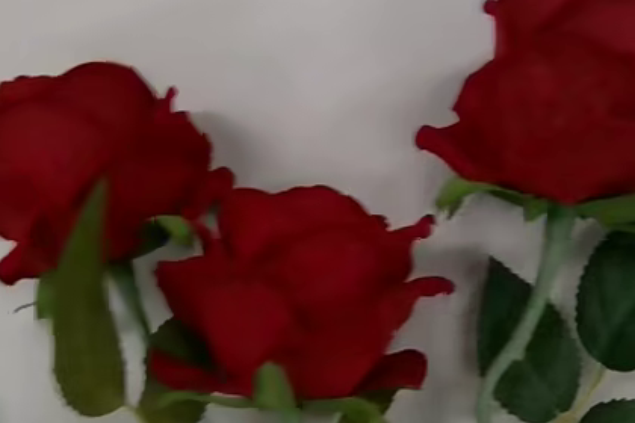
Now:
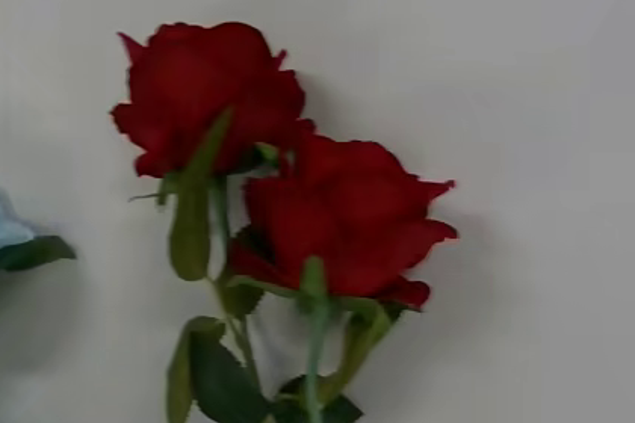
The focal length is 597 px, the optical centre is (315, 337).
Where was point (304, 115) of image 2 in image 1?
[216, 164]
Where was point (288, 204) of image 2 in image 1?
[210, 294]
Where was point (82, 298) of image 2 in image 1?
out of view
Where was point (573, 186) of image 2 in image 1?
hidden
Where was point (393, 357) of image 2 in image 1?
out of view
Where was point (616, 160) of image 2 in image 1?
hidden
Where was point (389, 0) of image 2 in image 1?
[295, 3]
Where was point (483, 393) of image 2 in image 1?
out of view
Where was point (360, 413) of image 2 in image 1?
out of view
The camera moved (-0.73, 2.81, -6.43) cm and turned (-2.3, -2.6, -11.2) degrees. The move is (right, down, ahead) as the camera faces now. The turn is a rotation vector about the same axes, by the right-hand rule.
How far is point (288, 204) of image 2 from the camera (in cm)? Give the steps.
Match in image 1: (210, 294)
Lens distortion: small
Without the rotation = (210, 294) rotated by (2.3, 2.6, 11.2) degrees = (250, 253)
Shift in y = 253 - 204 = 49 px
Pixels from centre = 253 - 337 = -84 px
Depth = (focal length * move down - pixels from centre * move ahead) / shift = (597 * 2.81 - (-84) * (-6.43)) / 49 = (1677.57 - 540.12) / 49 = 1137.45 / 49 = 23.2 cm
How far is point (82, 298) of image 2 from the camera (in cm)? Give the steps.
Match in image 1: out of view, so can't triangulate
Estimated depth: about 34.2 cm
